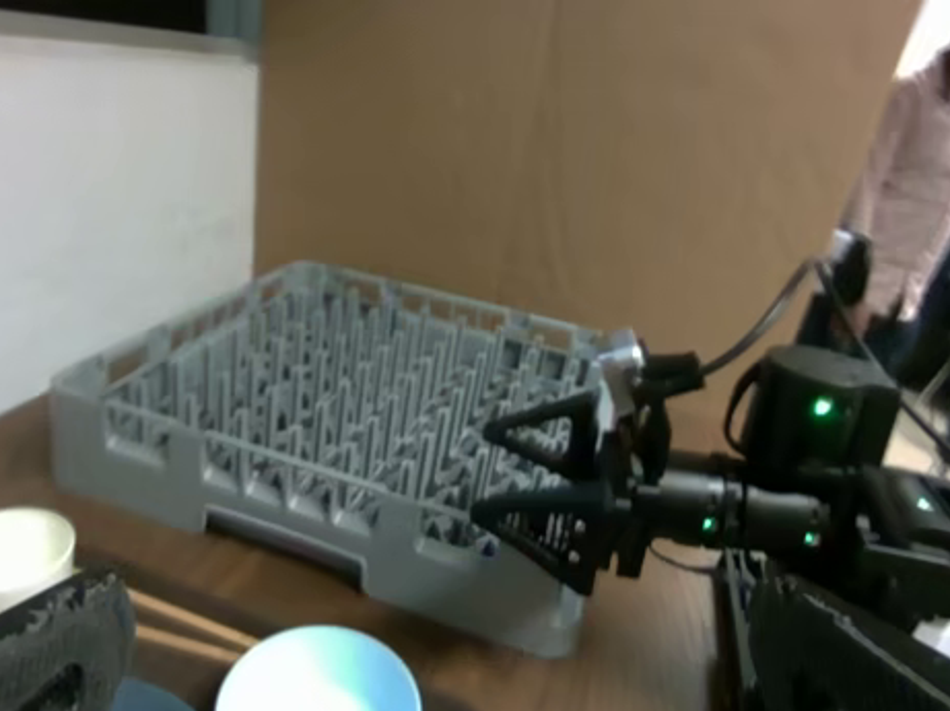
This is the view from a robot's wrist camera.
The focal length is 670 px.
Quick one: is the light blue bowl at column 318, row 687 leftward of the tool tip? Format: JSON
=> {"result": true}
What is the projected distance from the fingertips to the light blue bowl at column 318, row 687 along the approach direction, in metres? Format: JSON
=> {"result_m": 0.240}
